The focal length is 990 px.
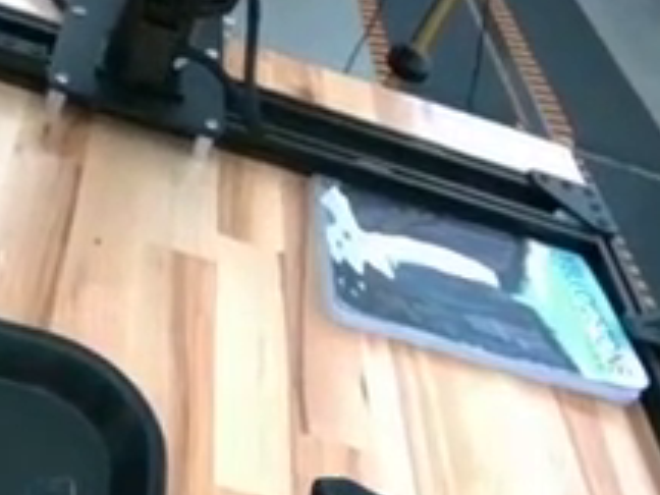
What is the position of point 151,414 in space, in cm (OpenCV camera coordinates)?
(-8.4, 7.8, 45.6)

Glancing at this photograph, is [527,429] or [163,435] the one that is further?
[527,429]

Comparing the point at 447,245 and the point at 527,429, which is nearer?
the point at 527,429

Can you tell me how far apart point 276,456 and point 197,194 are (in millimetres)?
221

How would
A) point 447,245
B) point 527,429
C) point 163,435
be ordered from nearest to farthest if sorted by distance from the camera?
1. point 163,435
2. point 527,429
3. point 447,245

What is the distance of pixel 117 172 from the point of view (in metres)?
0.64

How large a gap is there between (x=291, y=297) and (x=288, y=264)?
3.4cm

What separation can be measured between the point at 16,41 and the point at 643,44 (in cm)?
403.3

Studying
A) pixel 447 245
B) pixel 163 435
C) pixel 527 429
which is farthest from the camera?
pixel 447 245

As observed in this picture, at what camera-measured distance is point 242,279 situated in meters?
0.61

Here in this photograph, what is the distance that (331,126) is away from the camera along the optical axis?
78.3 cm

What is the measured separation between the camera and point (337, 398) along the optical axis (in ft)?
1.83

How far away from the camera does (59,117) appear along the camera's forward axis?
660 mm

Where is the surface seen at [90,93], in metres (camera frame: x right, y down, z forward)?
(-0.162, -0.104, 0.663)

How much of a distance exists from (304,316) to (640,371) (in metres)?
0.23

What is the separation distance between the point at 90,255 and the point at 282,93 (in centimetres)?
27.8

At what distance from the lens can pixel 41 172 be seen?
606mm

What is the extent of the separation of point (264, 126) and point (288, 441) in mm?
293

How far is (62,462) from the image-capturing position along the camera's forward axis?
43.5 cm

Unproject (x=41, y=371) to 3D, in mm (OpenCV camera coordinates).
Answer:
(-140, 59, 463)

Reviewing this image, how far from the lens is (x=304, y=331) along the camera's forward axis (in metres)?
0.59

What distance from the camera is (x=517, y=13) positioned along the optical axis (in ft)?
13.38
